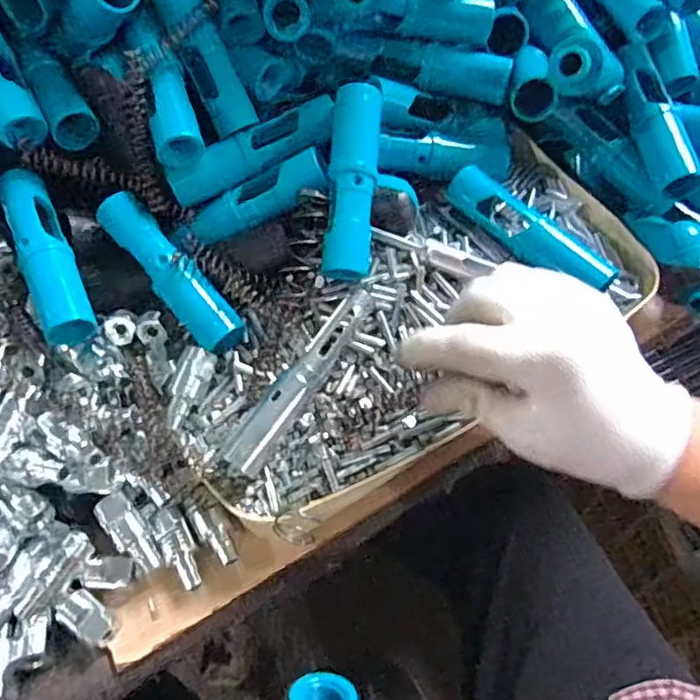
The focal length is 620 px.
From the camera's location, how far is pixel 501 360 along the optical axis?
0.287 m

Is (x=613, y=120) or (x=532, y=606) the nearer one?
(x=613, y=120)

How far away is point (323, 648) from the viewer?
91.5cm

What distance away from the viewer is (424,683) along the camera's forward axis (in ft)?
2.997

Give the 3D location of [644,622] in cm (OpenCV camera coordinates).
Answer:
(25.1, 23.3, 53.1)

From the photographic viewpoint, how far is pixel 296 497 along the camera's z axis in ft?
1.190

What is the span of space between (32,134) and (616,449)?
1.287 feet

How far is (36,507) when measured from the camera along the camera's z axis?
0.383 meters

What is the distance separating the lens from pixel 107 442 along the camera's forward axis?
382 mm

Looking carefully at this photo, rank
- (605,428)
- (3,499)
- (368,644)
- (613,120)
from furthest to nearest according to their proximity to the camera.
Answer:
(368,644)
(613,120)
(3,499)
(605,428)

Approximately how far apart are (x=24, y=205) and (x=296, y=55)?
214 millimetres

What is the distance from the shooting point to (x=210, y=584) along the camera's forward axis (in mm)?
382

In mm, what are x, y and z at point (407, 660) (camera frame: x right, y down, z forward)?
(85, 460, 922)

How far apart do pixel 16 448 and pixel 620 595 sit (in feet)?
1.608

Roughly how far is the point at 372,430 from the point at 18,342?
0.232 metres

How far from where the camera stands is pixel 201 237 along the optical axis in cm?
41.0

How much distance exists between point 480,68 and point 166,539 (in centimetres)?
37.3

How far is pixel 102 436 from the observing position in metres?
0.381

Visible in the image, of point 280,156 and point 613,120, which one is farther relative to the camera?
point 613,120

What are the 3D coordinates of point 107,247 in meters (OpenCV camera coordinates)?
(-0.163, -0.069, 0.421)

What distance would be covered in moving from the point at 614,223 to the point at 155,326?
0.333 m

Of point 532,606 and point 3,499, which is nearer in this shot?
point 3,499

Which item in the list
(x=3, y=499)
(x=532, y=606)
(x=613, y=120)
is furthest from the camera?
(x=532, y=606)
